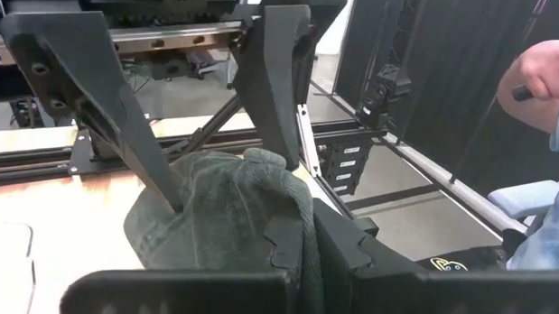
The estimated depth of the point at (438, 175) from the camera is 2218 mm.
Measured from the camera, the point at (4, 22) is 89 mm away.
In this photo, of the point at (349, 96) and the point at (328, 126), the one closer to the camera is the point at (328, 126).
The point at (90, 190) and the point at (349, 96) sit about 3023 mm from each other.
